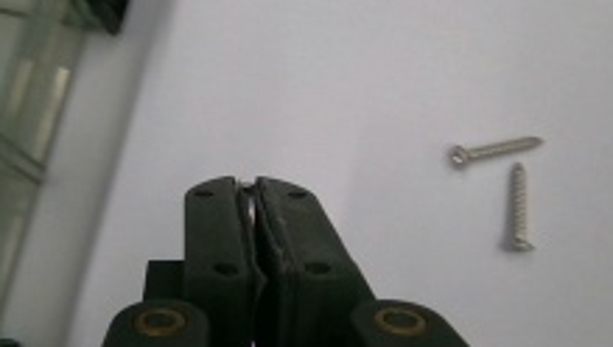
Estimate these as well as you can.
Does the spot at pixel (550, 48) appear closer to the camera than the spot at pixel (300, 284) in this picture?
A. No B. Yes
A. No
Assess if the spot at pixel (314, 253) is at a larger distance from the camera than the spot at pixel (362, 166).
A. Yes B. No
B. No
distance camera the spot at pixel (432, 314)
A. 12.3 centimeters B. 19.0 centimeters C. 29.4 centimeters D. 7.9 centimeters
D. 7.9 centimeters
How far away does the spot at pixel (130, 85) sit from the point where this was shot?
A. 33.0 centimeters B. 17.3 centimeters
B. 17.3 centimeters
